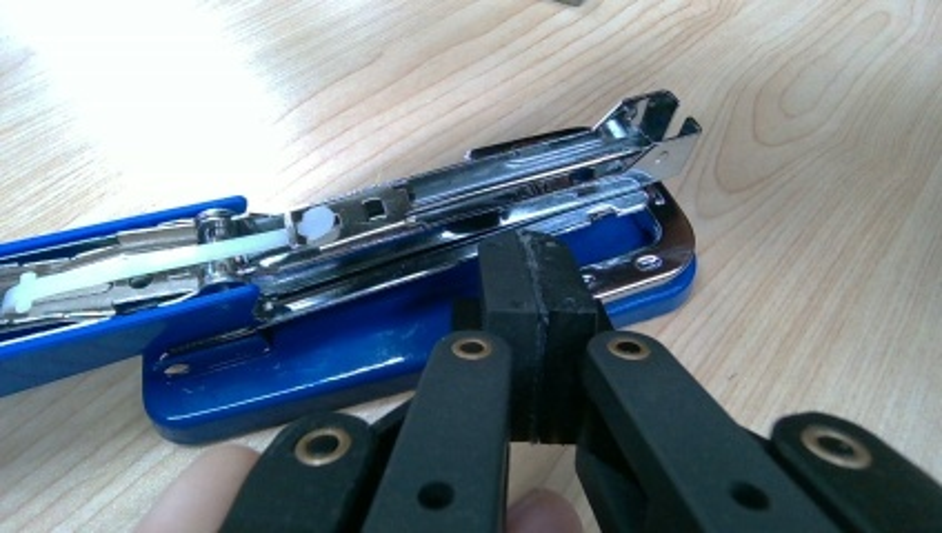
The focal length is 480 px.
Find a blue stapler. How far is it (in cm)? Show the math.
Position in the image: (278, 309)
Opposite edges: (335, 201), (380, 393)
Apparent size = √((380 - 335)² + (393 - 201)²) = 197 px
Real size ≈ 4.3 cm
Distance = focal length · real size / apparent size = 480 · 4.3 / 197 = 10.5 cm
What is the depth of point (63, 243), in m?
0.091
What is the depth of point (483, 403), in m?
0.061
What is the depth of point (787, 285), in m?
0.132
